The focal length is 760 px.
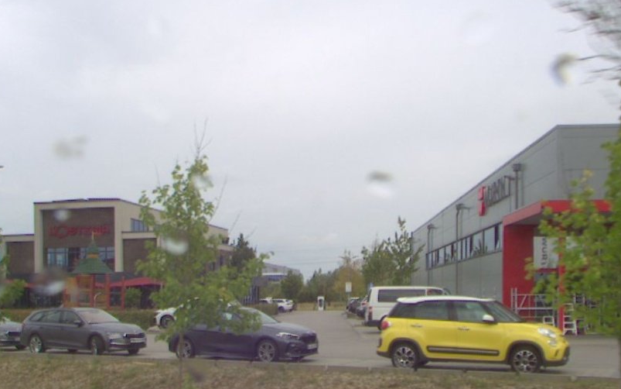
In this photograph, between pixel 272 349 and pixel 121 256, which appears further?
pixel 121 256

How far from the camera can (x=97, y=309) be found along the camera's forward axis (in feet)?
159

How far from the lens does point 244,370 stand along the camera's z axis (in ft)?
60.0

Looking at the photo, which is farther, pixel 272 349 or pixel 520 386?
pixel 272 349

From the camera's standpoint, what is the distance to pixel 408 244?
41.7 meters

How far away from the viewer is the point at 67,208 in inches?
2456

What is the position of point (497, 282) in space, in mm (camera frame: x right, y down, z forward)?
(8144, 3732, 33761)

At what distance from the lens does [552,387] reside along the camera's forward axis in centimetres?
1495

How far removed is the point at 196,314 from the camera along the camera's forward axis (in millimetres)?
14114

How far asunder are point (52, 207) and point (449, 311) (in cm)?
5184

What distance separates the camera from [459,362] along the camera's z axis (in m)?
16.7

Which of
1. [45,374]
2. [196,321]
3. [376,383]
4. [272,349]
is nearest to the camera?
[196,321]

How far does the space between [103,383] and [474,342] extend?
375 inches

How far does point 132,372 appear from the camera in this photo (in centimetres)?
1933

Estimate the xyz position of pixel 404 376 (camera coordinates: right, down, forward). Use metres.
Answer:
(2.07, 3.85, 16.60)

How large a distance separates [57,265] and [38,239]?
2.58 m

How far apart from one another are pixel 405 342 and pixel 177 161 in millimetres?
6614

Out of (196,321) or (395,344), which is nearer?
(196,321)

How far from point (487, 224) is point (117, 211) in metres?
35.0

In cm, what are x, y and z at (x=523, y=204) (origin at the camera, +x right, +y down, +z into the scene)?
(797, 42, 2954)

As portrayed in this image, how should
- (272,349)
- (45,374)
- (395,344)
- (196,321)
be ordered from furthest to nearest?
(45,374) > (272,349) > (395,344) > (196,321)

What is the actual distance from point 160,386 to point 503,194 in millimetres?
18627

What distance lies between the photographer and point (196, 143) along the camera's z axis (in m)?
14.9
